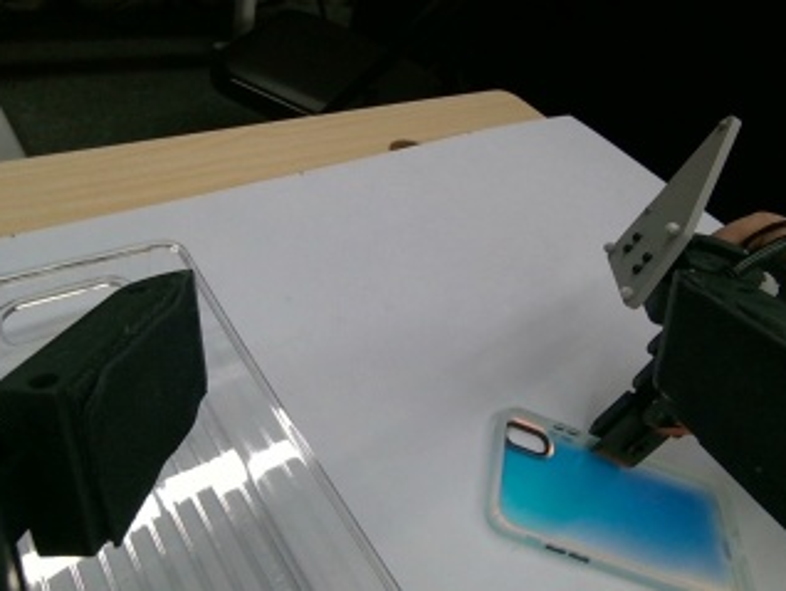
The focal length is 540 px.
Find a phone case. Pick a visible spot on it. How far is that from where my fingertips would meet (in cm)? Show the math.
Where the fingertips would meet: at (445, 327), depth ≈ 11.2 cm
Phone case: at (631, 520), depth ≈ 29.4 cm
Ahead = object depth − fingertip depth = 29.4 − 11.2 = 18.2 cm
Right of the fingertips ≈ 12.0 cm
Down from the fingertips ≈ 11.8 cm
Total distance = √(ahead² + right² + down²) = √(18.2² + 12.0² + 11.8²) = 24.8 cm
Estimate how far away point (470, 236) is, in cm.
43.1
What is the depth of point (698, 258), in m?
0.236
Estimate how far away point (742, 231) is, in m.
0.263
